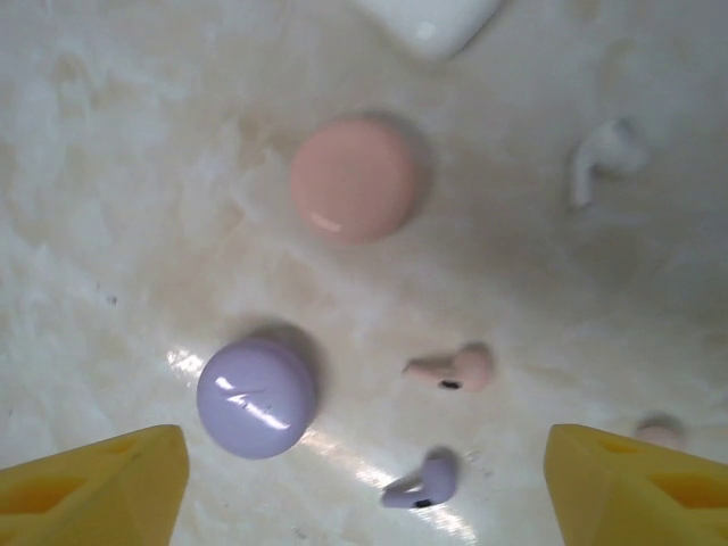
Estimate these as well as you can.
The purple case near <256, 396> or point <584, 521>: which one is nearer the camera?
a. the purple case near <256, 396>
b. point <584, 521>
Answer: b
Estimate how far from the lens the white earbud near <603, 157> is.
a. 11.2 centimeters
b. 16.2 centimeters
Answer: b
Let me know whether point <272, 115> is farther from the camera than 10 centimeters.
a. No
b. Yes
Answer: b
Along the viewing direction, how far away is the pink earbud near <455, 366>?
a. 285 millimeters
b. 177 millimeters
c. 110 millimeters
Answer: b
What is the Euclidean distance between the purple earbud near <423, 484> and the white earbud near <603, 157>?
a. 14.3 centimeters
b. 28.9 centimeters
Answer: a
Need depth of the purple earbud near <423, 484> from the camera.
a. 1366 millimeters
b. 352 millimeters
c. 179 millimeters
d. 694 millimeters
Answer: c
